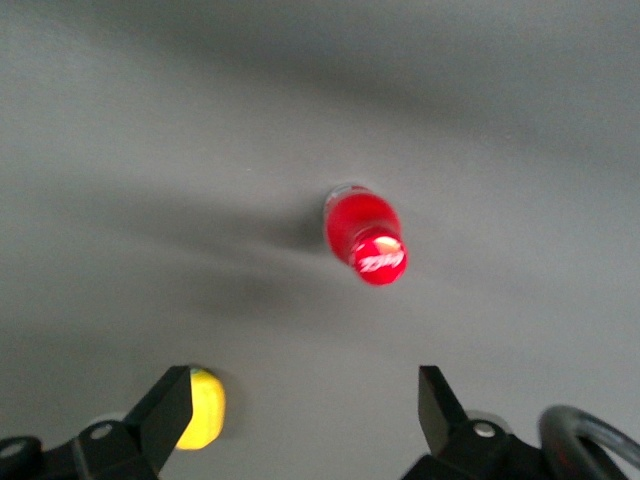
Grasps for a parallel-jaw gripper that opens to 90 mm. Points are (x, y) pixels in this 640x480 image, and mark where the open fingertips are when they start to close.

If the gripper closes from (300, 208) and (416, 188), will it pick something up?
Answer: No

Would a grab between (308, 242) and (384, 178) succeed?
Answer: No

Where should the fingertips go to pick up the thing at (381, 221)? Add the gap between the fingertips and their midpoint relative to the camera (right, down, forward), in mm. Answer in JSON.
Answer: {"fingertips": [[329, 267], [406, 206]], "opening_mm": 54, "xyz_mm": [24, -2, 213]}

